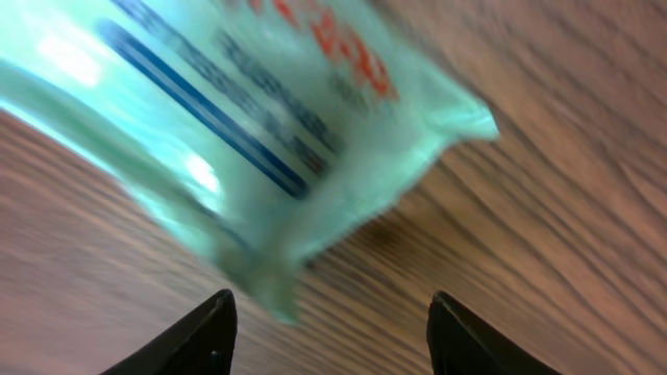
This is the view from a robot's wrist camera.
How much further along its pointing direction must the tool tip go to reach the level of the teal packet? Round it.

~2 cm.

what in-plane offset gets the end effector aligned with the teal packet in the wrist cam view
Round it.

2 cm to the left, 5 cm up.

